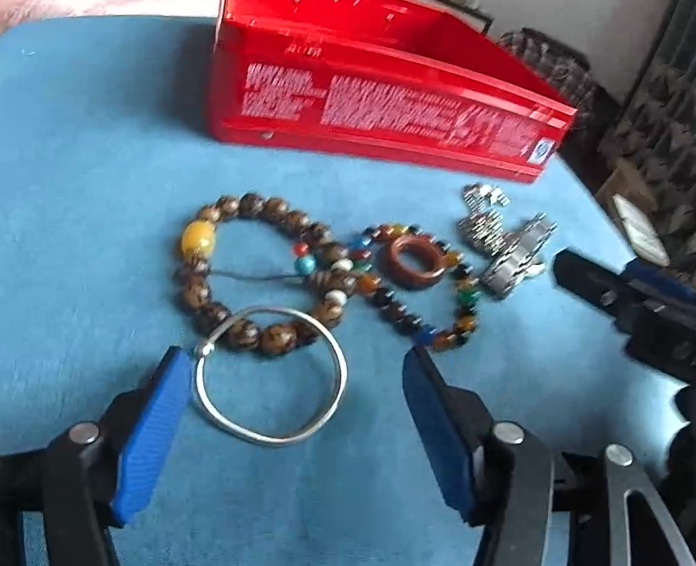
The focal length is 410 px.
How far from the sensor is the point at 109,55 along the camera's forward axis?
0.806ft

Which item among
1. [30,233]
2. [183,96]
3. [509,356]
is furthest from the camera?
[183,96]

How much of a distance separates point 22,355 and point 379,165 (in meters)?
0.205

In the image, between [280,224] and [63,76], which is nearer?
[280,224]

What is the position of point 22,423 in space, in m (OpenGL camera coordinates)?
(-0.097, -0.045, -0.089)

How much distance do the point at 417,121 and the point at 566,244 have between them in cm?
13.0

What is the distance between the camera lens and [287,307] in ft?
0.494

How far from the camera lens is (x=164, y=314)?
0.131m

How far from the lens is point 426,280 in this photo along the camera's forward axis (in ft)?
0.570

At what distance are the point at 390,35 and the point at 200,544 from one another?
1.486ft

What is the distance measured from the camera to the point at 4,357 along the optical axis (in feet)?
0.320

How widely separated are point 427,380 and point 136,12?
2.320ft

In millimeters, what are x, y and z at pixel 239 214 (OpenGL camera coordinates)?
(-47, 30, -172)

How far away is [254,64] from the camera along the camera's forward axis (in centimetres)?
17.2

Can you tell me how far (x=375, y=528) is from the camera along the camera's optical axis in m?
0.107

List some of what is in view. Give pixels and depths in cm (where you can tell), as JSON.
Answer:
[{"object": "red tin", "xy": [381, 112], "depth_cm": 21.1}, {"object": "silver bangle", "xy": [271, 376]}]

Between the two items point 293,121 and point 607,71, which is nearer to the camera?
point 293,121

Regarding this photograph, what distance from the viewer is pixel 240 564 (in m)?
0.089
